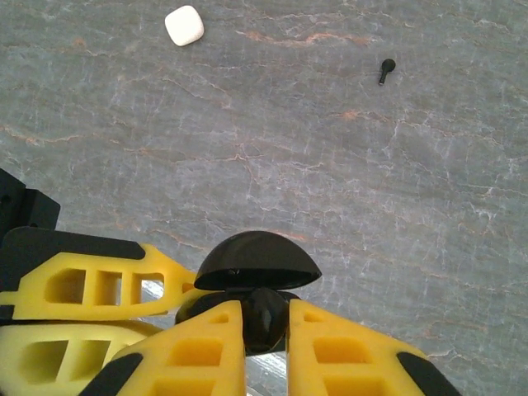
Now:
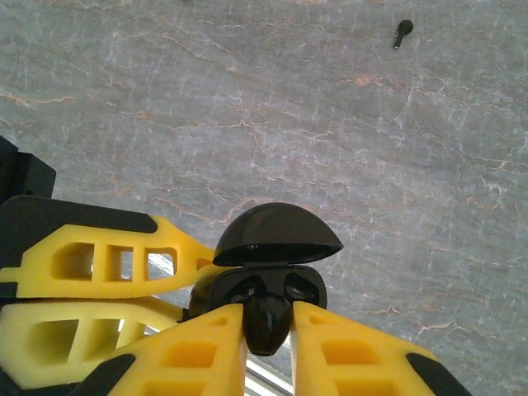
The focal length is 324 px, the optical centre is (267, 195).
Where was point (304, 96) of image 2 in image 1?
[295, 130]
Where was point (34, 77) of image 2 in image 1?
[44, 118]
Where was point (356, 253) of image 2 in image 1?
[352, 281]
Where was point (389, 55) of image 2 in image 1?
[375, 91]
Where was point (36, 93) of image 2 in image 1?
[45, 133]
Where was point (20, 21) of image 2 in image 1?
[34, 69]
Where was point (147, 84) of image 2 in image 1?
[148, 122]
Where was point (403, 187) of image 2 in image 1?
[395, 215]
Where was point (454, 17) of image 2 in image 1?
[434, 56]
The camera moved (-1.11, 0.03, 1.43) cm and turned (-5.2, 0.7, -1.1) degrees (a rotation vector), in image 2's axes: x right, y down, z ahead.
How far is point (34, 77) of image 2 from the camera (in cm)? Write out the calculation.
In image 1: (44, 118)
Lens distortion: small
Corrected for the turn = (44, 118) rotated by (5.2, -0.7, 1.1) degrees = (34, 81)
Shift in y = 81 - 77 = 4 px, too small to triangulate
Depth by eye: about 40.3 cm
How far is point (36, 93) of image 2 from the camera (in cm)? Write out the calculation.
In image 1: (45, 133)
Lens distortion: small
Corrected for the turn = (45, 133) rotated by (5.2, -0.7, 1.1) degrees = (36, 97)
Shift in y = 97 - 93 = 4 px, too small to triangulate
Depth by eye: about 40.4 cm
